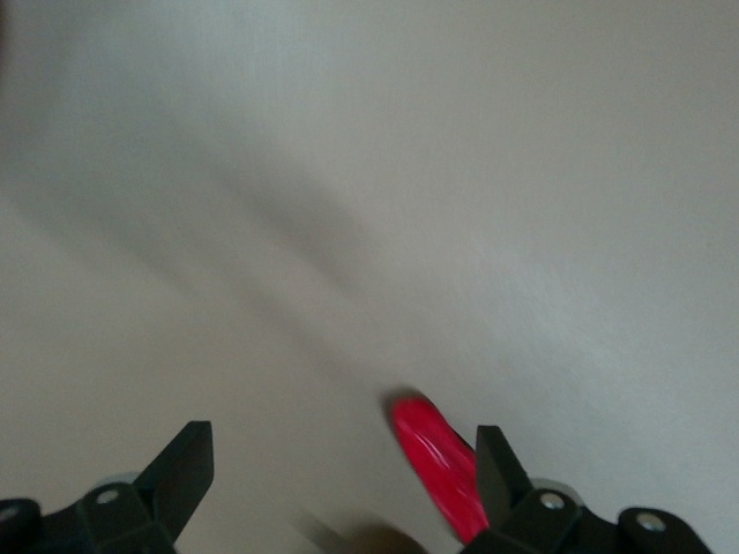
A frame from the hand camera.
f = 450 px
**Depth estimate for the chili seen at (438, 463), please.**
10.2 in

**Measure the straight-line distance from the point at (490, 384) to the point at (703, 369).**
5.4 in

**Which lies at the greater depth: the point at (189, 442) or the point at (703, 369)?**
the point at (703, 369)

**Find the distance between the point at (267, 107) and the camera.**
9.6 in

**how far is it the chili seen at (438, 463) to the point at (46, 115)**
11.5 in

